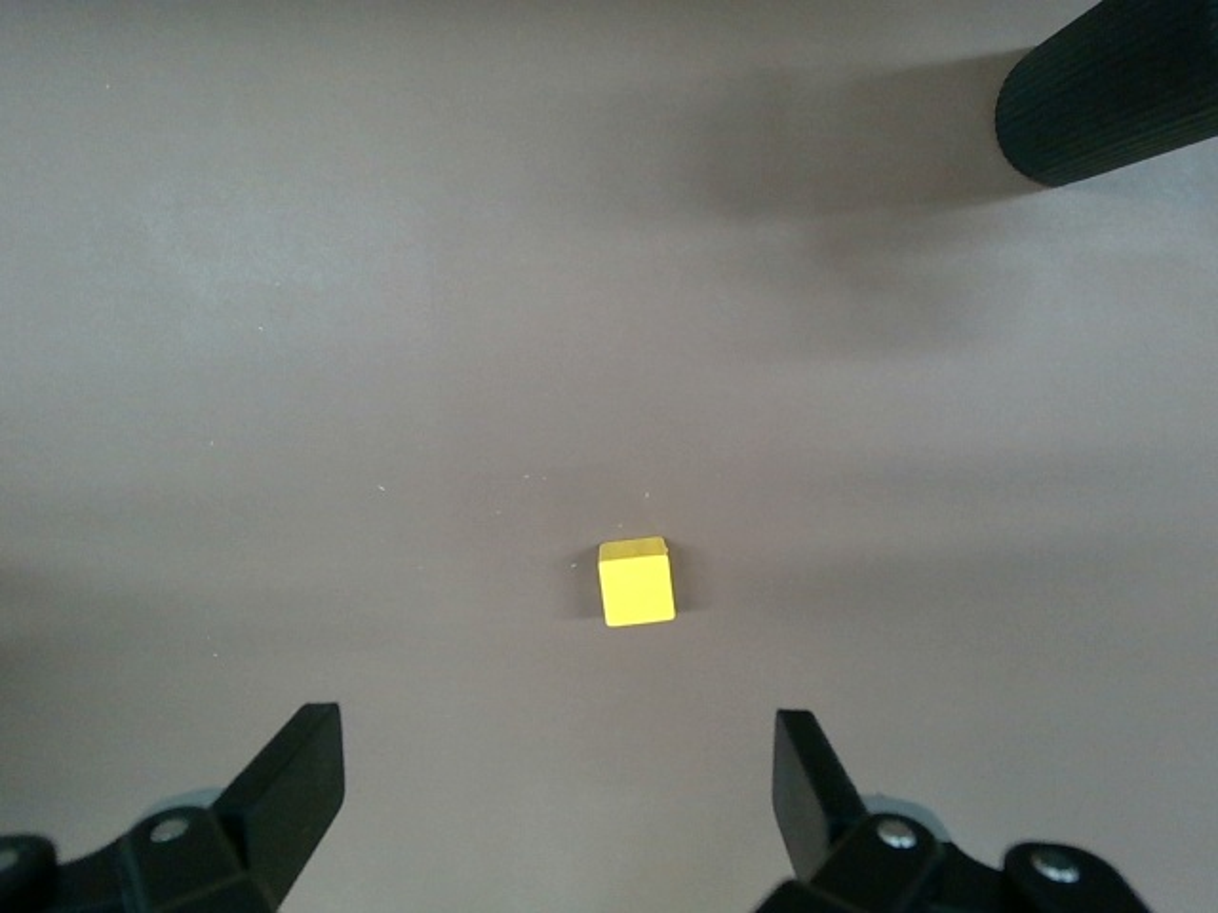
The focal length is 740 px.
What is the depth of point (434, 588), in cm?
57.2
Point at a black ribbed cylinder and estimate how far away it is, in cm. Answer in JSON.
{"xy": [1118, 90], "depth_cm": 38.3}
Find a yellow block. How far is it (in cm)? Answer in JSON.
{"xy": [636, 579], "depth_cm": 51.6}
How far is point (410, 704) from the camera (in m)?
0.59
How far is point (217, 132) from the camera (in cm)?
51.2
